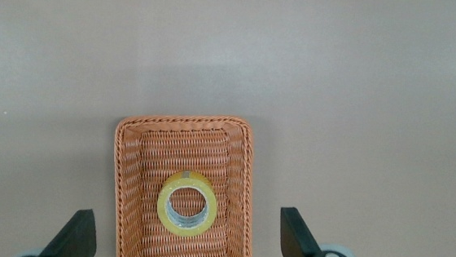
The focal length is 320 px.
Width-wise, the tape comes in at 11 centimeters.
